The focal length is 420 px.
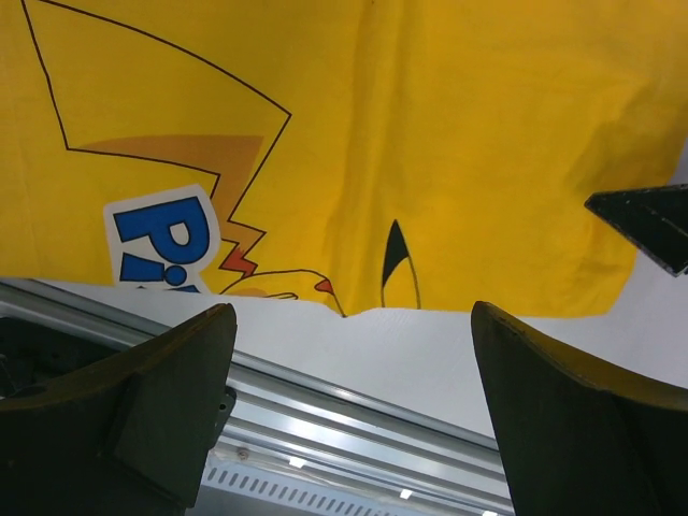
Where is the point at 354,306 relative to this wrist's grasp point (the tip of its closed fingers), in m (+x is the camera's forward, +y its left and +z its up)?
(0.213, -0.003, -0.022)

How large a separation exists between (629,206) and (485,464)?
307 mm

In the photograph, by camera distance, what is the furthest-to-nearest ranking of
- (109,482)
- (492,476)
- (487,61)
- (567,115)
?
1. (492,476)
2. (567,115)
3. (487,61)
4. (109,482)

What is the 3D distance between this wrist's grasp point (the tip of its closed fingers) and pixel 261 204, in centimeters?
19.4

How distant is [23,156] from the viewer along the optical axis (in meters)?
0.29

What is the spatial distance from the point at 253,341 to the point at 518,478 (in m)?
0.29

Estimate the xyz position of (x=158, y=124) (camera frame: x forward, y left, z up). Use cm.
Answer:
(29.2, 13.4, 9.4)

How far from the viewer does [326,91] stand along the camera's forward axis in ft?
0.97

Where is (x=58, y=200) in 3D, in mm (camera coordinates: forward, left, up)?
(303, 212, 42)

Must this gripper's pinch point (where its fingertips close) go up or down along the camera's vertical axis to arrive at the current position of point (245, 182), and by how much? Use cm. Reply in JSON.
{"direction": "up", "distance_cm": 7.6}

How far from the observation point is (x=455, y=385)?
40.8 centimetres

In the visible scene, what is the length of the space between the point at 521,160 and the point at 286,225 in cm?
19.3

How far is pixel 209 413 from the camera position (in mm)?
122

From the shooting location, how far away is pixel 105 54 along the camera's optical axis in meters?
0.27

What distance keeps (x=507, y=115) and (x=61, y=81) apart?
31.4cm

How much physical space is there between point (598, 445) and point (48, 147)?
35.1 cm

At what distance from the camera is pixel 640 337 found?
41.3 centimetres

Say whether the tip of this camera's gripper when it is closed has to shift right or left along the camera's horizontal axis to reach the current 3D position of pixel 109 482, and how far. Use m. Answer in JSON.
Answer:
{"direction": "left", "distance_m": 0.044}

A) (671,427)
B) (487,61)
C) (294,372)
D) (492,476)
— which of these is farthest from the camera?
(492,476)

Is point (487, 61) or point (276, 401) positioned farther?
point (276, 401)

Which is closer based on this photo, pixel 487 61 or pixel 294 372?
pixel 487 61

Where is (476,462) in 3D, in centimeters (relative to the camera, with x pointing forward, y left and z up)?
(45.2, -13.8, -22.1)

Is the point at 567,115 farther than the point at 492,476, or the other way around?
the point at 492,476

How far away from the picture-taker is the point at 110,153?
29.5 cm

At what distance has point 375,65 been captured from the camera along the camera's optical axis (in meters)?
0.29

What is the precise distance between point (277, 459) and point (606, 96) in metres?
0.43

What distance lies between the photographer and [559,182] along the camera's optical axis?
1.120 feet
